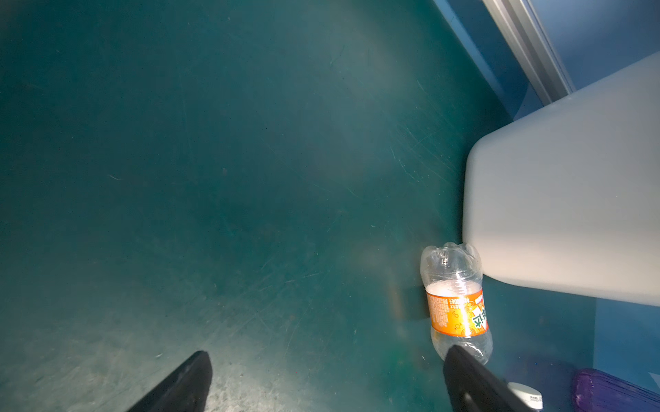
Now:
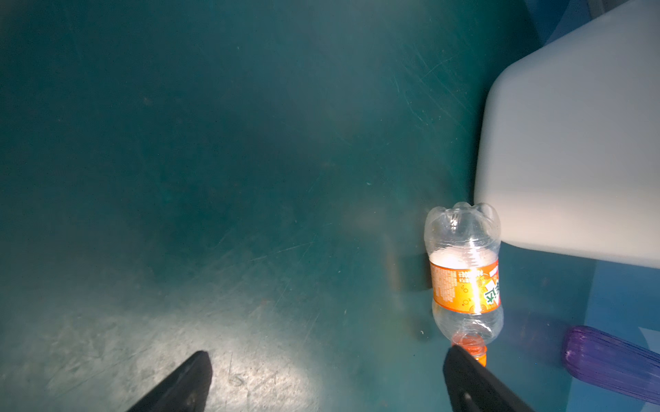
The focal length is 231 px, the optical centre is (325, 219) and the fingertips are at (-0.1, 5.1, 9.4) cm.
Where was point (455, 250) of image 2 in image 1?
[445, 280]
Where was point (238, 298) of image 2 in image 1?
[272, 312]
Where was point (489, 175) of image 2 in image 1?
[472, 222]
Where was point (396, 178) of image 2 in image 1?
[395, 222]
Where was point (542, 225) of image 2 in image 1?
[518, 262]
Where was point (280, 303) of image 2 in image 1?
[304, 319]
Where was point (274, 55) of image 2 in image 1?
[305, 136]
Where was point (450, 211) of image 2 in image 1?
[440, 249]
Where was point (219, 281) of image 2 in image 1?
[260, 297]
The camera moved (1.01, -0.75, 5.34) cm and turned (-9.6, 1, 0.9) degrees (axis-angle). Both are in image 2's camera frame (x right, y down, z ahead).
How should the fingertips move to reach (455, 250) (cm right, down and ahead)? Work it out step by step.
In image 1: (445, 280)
Lens distortion: small
With the camera's turn undone = (445, 280) rotated by (9.6, -1, -0.9) degrees = (437, 238)
Parallax in x = 437 − 455 = -18 px
Pixels from centre = 437 − 325 = 112 px
Depth = (focal length × move right − pixels from centre × move ahead) ÷ parallax = (231 × 1.01 − 112 × 5.34) ÷ (-18) = (233.31 − 598.08) ÷ (-18) = -364.77 ÷ (-18) = 20.3 cm
Right of the camera ≈ 11.5 cm
Down from the camera ≈ 2.5 cm
Offset = (right, down, depth) − fingertips = (11.5, 2.5, 20.3) − (-0.1, 5.1, 9.4) = (11.6, -2.6, 10.9) cm
Is that point where the fingertips would close? no
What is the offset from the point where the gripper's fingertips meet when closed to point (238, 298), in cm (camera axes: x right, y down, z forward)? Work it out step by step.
In image 1: (272, 312)
Lens distortion: small
With the camera's turn undone = (272, 312) rotated by (9.6, -1, -0.9) degrees = (272, 271)
Parallax in x = 272 − 238 = 34 px
Pixels from centre = 272 − 325 = -53 px
Depth = (focal length × move right − pixels from centre × move ahead) ÷ parallax = (231 × 1.01 − (-53) × 5.34) ÷ 34 = (233.31 − (-283.02)) ÷ 34 = 516.33 ÷ 34 = 15.2 cm
Right of the camera ≈ -5.7 cm
Down from the camera ≈ 4.9 cm
Offset = (right, down, depth) − fingertips = (-5.7, 4.9, 15.2) − (-0.1, 5.1, 9.4) = (-5.6, -0.2, 5.8) cm
Is that point where the fingertips would close? no
